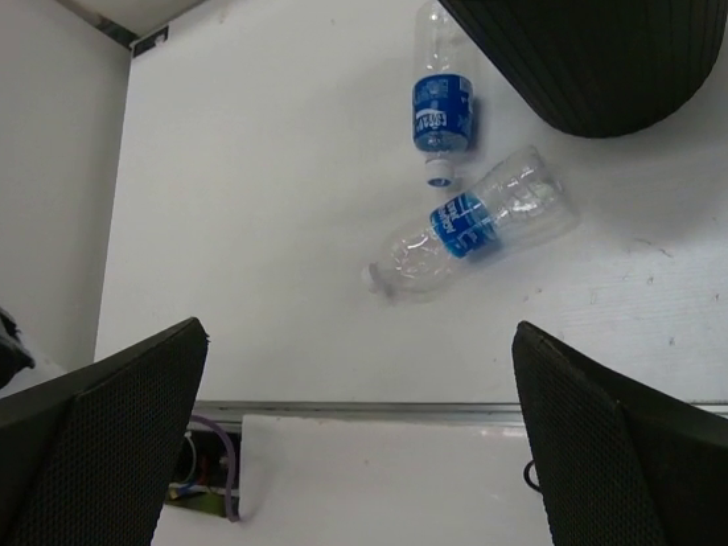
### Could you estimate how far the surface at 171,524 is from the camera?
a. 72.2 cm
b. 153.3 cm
a. 72.2 cm

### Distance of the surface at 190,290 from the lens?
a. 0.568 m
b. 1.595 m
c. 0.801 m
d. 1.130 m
c. 0.801 m

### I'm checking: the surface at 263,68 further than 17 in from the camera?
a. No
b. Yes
b. Yes

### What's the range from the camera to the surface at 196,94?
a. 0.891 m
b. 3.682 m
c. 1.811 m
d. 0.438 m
a. 0.891 m

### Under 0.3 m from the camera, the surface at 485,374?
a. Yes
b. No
b. No

